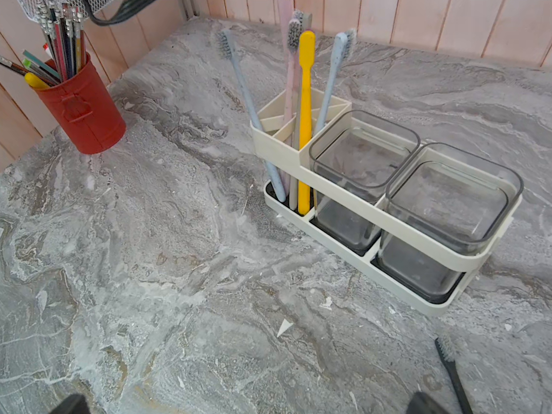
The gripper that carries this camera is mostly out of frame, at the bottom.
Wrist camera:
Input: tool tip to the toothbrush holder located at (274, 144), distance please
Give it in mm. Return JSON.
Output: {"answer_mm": 263}
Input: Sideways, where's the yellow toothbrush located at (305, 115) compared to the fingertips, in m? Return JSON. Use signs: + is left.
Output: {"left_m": -0.050}
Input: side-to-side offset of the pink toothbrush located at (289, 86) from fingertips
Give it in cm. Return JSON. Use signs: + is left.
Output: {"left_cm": -3.5}
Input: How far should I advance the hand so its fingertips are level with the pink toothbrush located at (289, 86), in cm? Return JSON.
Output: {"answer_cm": 26.6}
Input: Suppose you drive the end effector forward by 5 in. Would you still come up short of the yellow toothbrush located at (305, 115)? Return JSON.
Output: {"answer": true}
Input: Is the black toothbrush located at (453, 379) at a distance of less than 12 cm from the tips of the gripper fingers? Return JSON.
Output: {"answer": false}
